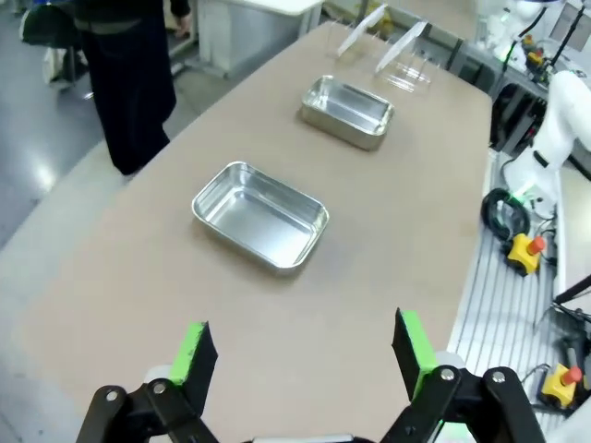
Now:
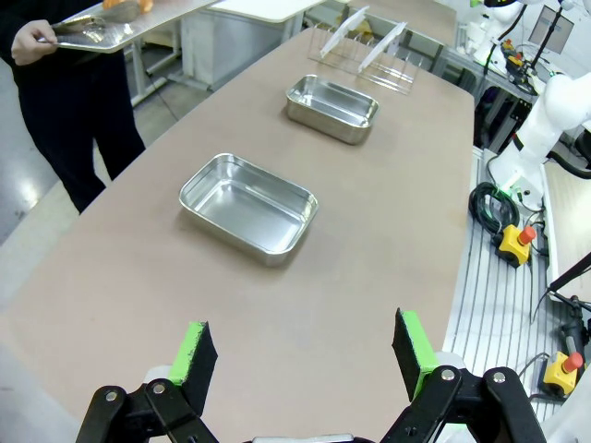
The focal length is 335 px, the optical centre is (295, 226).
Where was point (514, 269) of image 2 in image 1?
[522, 277]
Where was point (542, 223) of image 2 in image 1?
[553, 231]
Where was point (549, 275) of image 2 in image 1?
[556, 286]
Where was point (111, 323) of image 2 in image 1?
[126, 328]
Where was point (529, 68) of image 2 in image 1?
[549, 66]
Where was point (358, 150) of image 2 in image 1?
[372, 157]
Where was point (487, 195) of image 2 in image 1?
[499, 201]
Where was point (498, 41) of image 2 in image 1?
[518, 37]
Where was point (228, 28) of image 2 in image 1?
[245, 15]
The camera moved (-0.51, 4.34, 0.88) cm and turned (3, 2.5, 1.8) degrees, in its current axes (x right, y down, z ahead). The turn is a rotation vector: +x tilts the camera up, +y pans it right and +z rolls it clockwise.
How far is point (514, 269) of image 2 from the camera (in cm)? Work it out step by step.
Match in image 1: (522, 277)
Lens distortion: too large to triangulate
Depth by eye ≈ 73.9 cm
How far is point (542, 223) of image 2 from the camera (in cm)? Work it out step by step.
Match in image 1: (553, 231)
Lens distortion: too large to triangulate
Depth by eye ≈ 83.4 cm
